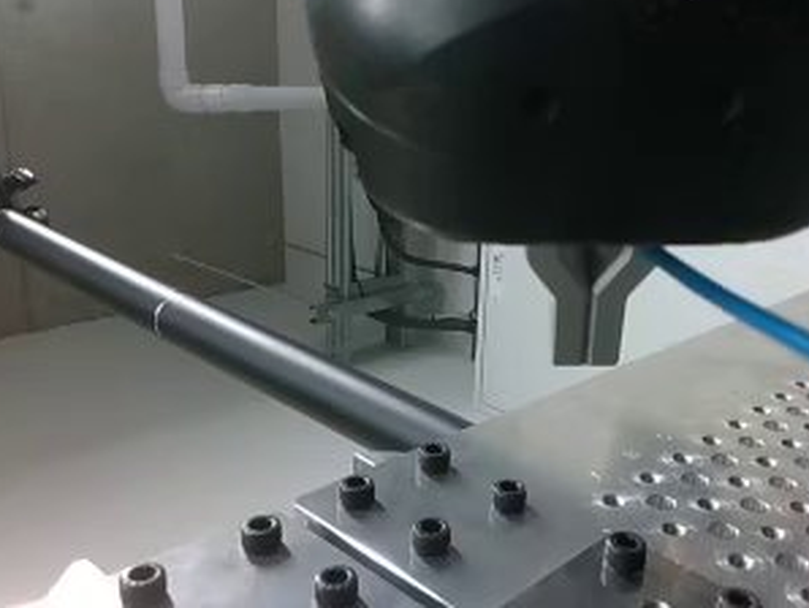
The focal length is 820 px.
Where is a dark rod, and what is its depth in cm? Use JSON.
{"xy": [356, 405], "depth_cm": 36.3}
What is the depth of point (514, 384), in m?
1.813
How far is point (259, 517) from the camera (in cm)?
21.1
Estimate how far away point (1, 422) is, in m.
1.772
